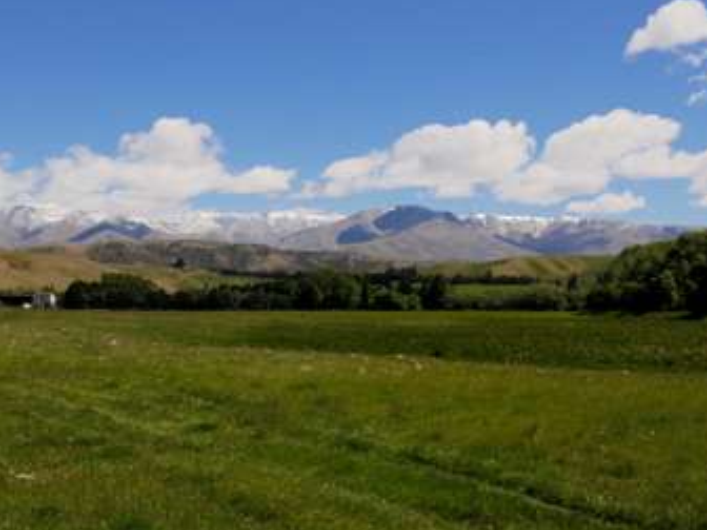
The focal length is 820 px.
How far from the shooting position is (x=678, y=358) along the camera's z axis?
166 feet

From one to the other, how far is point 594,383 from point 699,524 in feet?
52.0

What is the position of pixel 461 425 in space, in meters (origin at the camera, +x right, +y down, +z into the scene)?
(3.35, 4.98, 25.78)

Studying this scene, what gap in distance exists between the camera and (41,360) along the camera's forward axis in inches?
1668

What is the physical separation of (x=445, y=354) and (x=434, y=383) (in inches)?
1064

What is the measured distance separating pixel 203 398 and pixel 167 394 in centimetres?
170

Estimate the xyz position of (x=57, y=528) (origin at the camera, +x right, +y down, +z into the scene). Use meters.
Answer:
(-5.44, 4.85, 15.19)

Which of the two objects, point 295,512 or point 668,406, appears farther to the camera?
point 668,406

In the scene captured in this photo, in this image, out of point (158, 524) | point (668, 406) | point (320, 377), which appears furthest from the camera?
point (320, 377)

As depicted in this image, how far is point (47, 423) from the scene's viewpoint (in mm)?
26050

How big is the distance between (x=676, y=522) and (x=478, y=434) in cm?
780

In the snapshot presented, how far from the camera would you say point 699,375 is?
43.1 meters

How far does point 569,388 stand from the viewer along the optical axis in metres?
31.4

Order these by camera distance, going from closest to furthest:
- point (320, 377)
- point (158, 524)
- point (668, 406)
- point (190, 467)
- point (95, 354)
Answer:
1. point (158, 524)
2. point (190, 467)
3. point (668, 406)
4. point (320, 377)
5. point (95, 354)

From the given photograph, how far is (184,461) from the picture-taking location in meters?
21.3

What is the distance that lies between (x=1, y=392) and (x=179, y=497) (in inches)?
719

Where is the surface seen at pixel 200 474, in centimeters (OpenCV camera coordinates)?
(-368, 503, 1991)

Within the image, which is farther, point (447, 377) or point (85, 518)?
point (447, 377)

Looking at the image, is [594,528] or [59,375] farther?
[59,375]

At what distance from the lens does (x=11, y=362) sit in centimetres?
4163

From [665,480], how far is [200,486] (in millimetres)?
11016

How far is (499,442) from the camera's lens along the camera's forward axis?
2381 centimetres

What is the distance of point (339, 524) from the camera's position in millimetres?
16319
